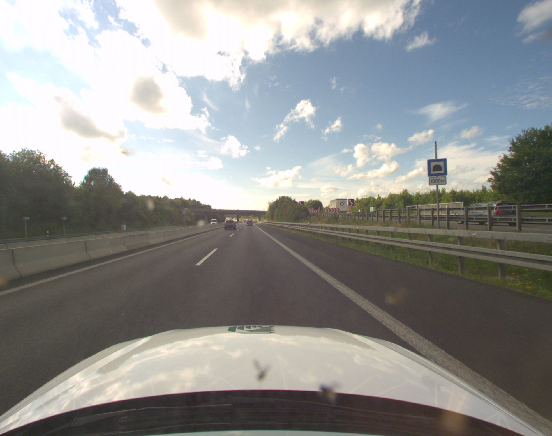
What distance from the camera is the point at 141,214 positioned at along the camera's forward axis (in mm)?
63999

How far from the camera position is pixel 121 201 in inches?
2236

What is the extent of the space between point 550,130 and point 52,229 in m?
56.8

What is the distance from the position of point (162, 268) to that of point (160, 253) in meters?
4.57

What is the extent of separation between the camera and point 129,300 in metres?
5.15

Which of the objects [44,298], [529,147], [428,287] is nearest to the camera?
[44,298]

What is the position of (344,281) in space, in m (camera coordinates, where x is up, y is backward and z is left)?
(-1.55, -7.15, -1.63)

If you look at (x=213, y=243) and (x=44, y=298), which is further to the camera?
(x=213, y=243)

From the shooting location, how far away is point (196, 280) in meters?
7.13

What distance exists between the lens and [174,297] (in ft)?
18.3

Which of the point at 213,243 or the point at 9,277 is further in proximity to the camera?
the point at 213,243

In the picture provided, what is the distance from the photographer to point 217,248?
15521mm

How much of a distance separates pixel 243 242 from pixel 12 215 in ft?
92.6

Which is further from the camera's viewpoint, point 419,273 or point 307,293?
point 419,273

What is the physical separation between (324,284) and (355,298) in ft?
4.08

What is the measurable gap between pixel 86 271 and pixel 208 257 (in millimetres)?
4573

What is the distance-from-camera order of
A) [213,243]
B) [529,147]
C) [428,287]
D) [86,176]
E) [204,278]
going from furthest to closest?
[86,176]
[529,147]
[213,243]
[204,278]
[428,287]

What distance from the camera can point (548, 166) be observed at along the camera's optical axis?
28.0 m

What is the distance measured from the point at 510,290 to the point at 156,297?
24.1ft

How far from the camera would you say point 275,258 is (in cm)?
1118

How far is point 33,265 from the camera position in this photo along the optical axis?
306 inches

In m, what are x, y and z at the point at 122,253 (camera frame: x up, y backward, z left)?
(-1.70, -13.00, 7.49)

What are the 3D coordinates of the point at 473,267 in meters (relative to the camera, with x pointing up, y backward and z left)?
(-1.44, -8.93, -5.70)
